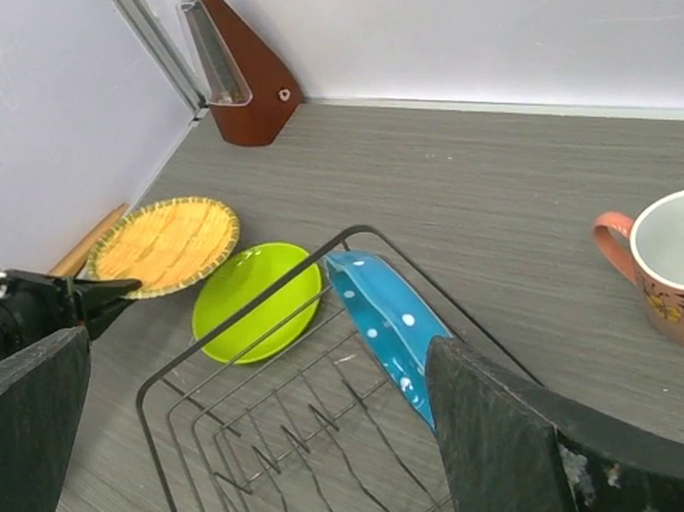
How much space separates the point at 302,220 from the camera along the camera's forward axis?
70.4cm

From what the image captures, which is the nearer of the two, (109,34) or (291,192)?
(291,192)

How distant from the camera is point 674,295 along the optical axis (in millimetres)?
401

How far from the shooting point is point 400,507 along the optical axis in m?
0.47

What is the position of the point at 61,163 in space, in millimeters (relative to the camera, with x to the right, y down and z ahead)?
(-401, -133, 822)

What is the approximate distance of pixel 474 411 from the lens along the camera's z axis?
11.9cm

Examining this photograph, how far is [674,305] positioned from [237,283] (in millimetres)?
417

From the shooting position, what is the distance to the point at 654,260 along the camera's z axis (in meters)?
0.44

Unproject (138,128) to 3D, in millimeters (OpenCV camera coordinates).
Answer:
(-320, -200, 919)

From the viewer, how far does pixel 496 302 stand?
0.55 m

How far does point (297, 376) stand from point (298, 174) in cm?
28.1

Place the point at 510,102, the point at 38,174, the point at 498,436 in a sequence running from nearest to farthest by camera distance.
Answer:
the point at 498,436, the point at 510,102, the point at 38,174

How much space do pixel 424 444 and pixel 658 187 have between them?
306 millimetres

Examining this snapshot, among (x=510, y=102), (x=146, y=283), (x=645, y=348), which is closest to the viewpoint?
(x=645, y=348)

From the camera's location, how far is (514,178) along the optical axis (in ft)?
2.06

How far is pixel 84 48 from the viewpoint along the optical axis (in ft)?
2.68

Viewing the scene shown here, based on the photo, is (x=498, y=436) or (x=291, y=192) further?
(x=291, y=192)

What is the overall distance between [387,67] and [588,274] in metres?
0.35

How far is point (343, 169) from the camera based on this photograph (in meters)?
0.73

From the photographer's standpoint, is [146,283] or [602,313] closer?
[602,313]

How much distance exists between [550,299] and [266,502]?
0.30 m

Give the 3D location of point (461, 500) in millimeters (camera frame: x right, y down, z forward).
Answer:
(24, 50, 125)

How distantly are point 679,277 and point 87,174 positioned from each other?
748 millimetres
